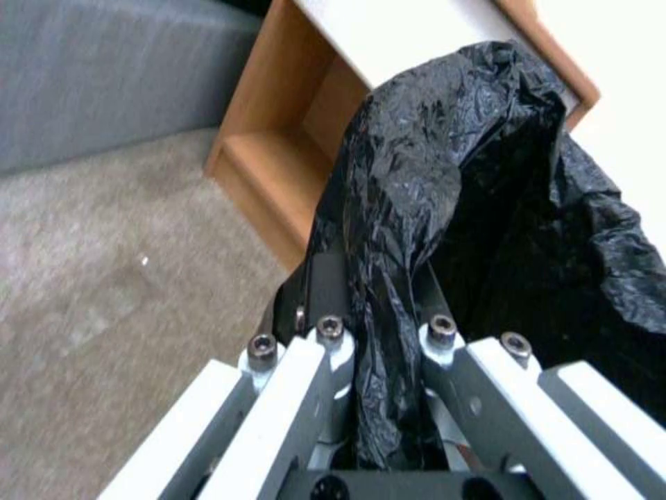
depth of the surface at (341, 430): 9.3 centimetres
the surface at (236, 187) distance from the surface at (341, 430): 55.7 centimetres
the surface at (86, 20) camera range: 35.1 centimetres
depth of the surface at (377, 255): 10.3 centimetres
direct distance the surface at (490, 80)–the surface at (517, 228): 7.9 centimetres
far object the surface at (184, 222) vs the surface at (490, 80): The surface at (184, 222)
